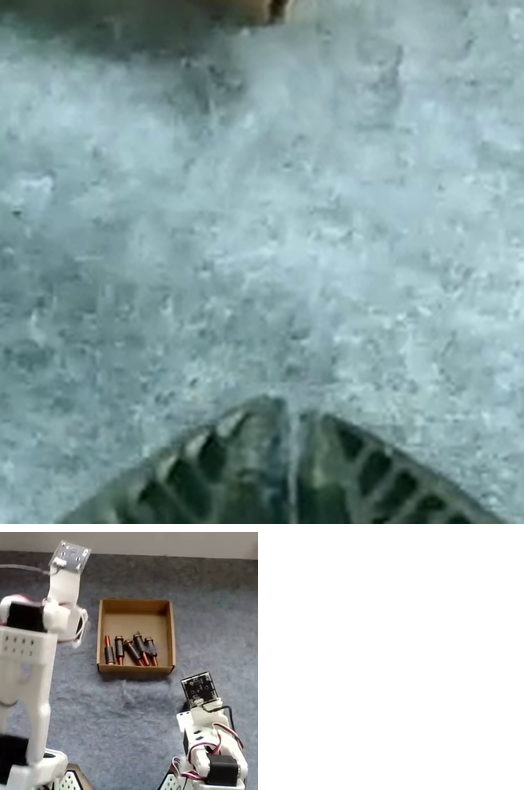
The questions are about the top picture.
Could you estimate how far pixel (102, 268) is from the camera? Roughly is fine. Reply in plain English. It's about 195 millimetres away.
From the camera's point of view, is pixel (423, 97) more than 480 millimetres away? No
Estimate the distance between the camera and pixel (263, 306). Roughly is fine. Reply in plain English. It's 196 millimetres away.
